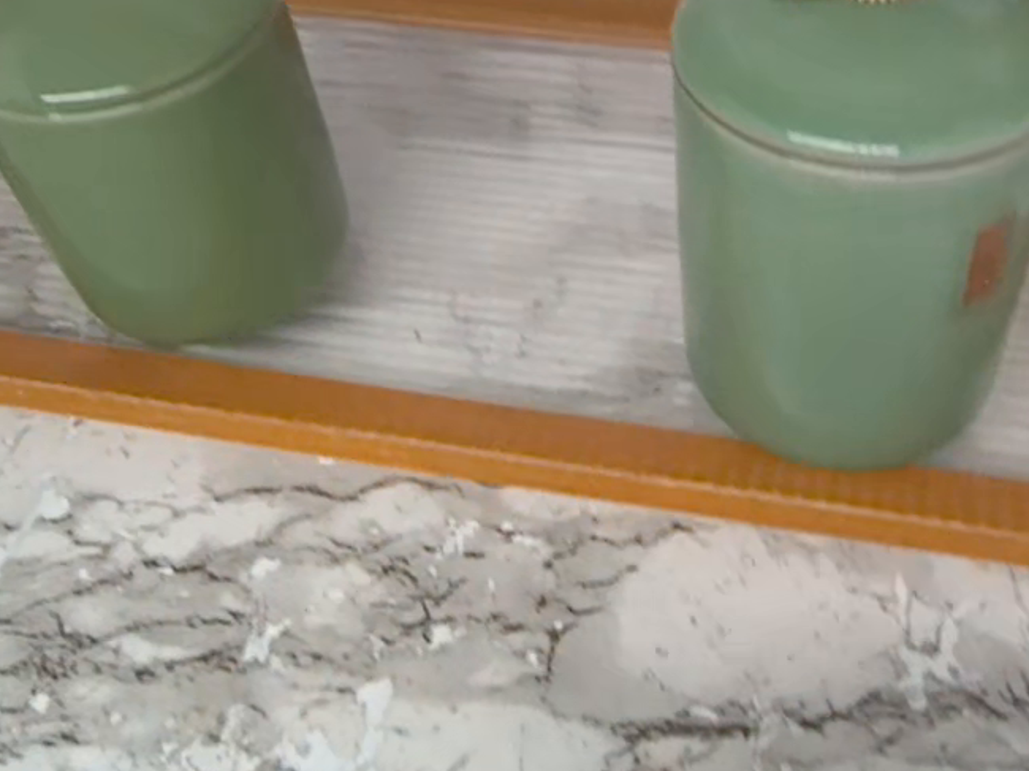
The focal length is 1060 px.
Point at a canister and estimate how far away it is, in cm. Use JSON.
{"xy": [116, 34], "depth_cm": 22.2}
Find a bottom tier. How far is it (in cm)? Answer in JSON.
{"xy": [485, 357], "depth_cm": 29.0}
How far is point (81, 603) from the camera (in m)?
0.256
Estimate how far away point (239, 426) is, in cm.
25.8
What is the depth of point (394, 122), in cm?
34.3
